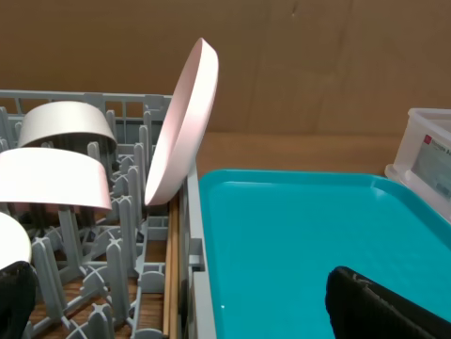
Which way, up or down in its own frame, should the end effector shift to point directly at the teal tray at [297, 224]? down
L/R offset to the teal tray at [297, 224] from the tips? 0.142 meters right
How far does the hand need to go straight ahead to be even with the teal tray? around 0.237 meters
